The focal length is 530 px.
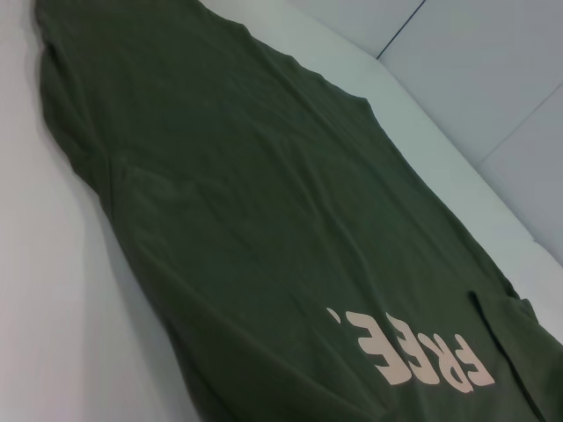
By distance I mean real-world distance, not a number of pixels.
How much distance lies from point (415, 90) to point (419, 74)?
1.40 inches

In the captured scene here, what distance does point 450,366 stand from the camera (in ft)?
1.317

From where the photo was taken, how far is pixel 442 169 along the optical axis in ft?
2.882

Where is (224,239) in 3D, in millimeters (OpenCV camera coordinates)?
(-32, 15, 332)

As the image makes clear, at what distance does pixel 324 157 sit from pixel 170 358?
352 mm

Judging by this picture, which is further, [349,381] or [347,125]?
[347,125]

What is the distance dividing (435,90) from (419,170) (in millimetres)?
464

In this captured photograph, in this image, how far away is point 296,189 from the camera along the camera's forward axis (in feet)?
1.495

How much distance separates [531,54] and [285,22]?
1.565ft

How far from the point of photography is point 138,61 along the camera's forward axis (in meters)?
0.445

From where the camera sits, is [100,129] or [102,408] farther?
[100,129]

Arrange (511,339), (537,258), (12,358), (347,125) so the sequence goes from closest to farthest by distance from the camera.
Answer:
(12,358) < (511,339) < (347,125) < (537,258)

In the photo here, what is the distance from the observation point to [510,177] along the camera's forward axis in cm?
100.8

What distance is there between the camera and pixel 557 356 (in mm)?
510

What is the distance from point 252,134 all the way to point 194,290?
0.766ft

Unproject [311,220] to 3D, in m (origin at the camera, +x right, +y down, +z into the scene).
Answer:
(0.029, 0.004, 0.431)

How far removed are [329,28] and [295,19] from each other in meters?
0.190

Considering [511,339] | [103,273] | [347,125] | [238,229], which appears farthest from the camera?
[347,125]

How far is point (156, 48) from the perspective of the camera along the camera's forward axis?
487 mm

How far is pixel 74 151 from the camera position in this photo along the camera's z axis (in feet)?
0.991

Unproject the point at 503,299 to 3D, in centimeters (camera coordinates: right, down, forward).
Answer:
(22.9, 8.5, 54.5)

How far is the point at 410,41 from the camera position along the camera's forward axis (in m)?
1.228

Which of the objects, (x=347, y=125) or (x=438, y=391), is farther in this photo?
(x=347, y=125)
